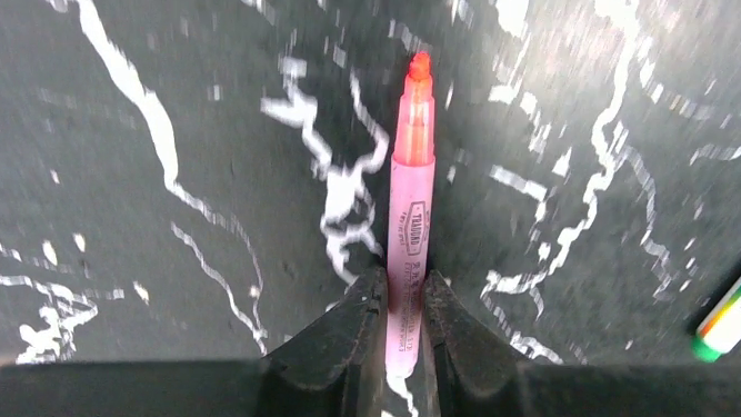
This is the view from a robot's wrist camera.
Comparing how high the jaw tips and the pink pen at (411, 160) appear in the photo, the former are lower.
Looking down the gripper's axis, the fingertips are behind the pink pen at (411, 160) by 0.7 cm.
